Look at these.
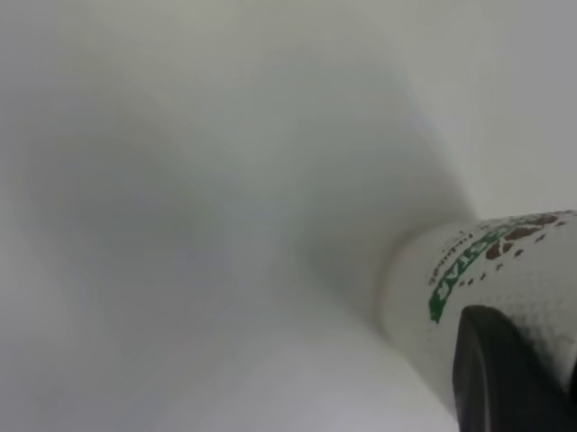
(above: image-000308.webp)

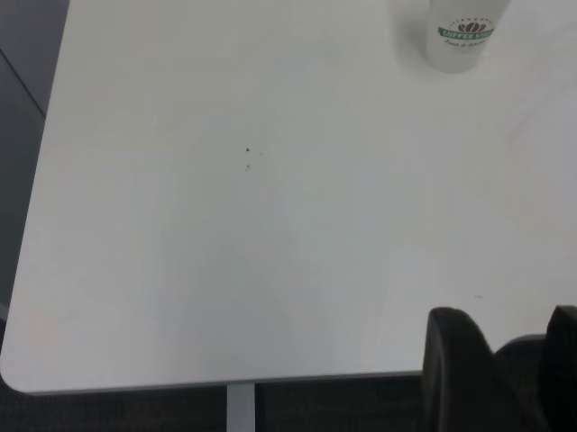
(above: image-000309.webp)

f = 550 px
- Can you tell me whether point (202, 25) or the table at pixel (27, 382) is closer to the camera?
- The table at pixel (27, 382)
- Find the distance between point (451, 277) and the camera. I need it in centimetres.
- Around 50.2 cm
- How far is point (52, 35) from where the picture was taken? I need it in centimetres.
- Around 93.8 cm
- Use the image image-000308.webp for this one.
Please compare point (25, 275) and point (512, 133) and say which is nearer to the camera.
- Point (25, 275)
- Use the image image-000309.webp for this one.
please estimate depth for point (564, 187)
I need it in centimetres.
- Around 53.7 cm
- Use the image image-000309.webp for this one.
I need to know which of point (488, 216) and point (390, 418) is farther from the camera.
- Point (390, 418)
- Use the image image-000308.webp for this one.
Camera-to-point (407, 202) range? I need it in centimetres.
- Around 23.4 cm
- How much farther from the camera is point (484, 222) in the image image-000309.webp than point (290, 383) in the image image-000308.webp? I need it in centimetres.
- 30.0 cm
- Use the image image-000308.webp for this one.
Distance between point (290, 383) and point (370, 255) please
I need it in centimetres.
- Around 6.2 cm
